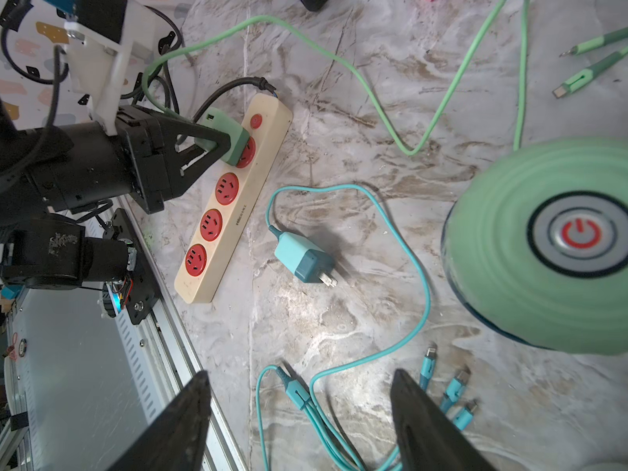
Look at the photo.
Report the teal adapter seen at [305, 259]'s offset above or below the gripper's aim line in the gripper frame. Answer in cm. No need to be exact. 3 cm down.
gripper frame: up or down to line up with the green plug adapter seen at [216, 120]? Up.
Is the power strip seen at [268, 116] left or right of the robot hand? Left.
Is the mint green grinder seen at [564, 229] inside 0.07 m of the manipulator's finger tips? Nope.
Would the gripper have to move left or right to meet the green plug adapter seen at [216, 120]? Left.
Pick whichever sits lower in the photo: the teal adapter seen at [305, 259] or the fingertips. The fingertips.
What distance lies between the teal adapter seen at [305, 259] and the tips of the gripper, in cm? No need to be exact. About 14 cm.
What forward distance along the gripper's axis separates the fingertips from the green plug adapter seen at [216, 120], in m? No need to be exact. About 0.25 m.
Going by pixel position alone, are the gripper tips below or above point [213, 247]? Below.
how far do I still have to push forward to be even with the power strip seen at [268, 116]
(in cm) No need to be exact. About 26 cm.
